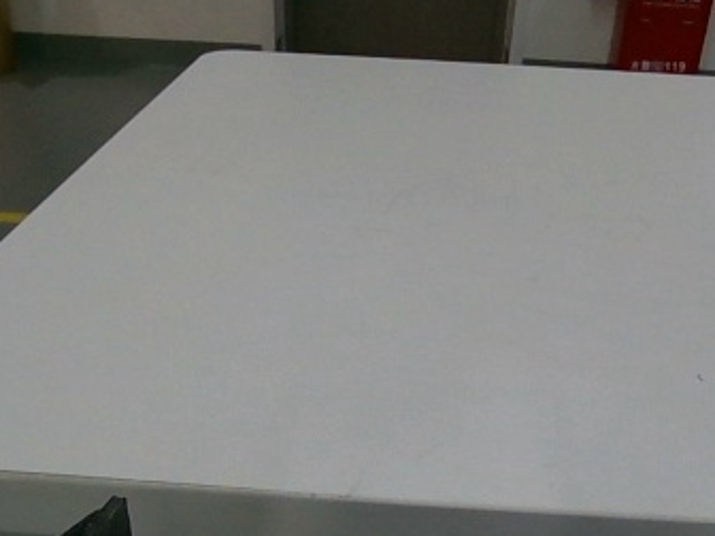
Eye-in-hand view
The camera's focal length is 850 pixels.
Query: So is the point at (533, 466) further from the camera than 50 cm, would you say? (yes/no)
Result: No.
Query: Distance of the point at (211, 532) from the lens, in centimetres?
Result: 27.5 cm.
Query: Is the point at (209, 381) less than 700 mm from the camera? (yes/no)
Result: Yes.
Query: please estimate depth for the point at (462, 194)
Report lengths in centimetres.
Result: 51.5 cm.
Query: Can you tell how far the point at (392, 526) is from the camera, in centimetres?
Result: 26.7 cm.
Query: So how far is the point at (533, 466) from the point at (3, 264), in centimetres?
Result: 27.7 cm.
